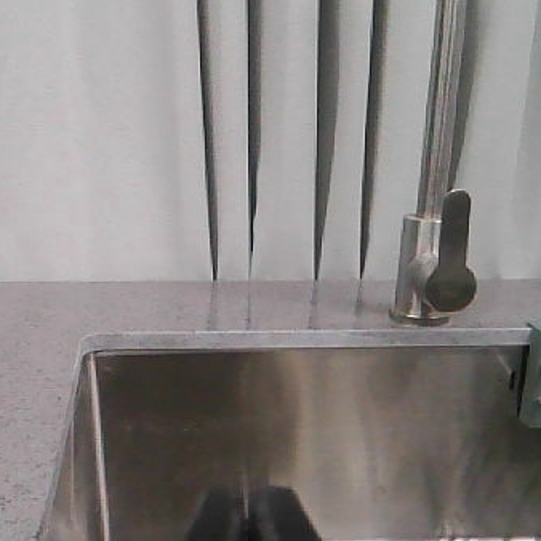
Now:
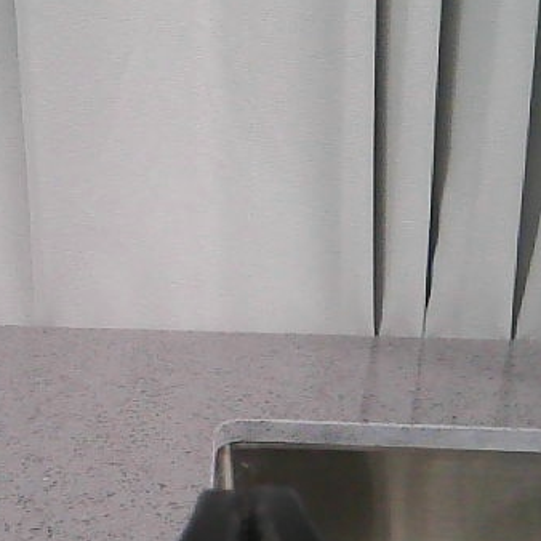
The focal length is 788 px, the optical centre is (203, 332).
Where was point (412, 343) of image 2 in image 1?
[240, 285]
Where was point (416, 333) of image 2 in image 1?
[244, 278]
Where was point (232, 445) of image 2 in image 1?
[95, 353]
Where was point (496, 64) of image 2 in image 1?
[289, 69]
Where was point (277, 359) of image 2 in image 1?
[134, 297]
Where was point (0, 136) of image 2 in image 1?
out of view
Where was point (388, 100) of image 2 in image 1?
[211, 95]
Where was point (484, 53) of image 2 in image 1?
[279, 61]
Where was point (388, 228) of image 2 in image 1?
[217, 195]
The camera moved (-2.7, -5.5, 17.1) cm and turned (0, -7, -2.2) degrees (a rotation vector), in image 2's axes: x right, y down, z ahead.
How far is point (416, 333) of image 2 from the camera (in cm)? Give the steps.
Match in image 1: (244, 278)
Lens distortion: small
With the camera's turn undone = (244, 278) rotated by (0, 7, 2.2) degrees = (344, 281)
Shift in x = 344 - 416 = -72 px
Pixels from centre = 344 - 203 = 141 px
Depth = (focal length * move right - pixels from centre * move ahead) / shift = (788 * (-2.7) - 141 * 17.1) / (-72) = (-2127.6 - 2411.1) / (-72) = -4538.7 / (-72) = 63.0 cm
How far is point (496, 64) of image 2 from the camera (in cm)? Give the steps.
Match in image 1: (289, 69)
Lens distortion: small
With the camera's turn undone = (289, 69) rotated by (0, 7, 2.2) degrees = (399, 69)
Shift in x = 399 - 496 = -97 px
Pixels from centre = 399 - 203 = 196 px
Depth = (focal length * move right - pixels from centre * move ahead) / shift = (788 * (-2.7) - 196 * 17.1) / (-97) = (-2127.6 - 3351.6) / (-97) = -5479.2 / (-97) = 56.5 cm
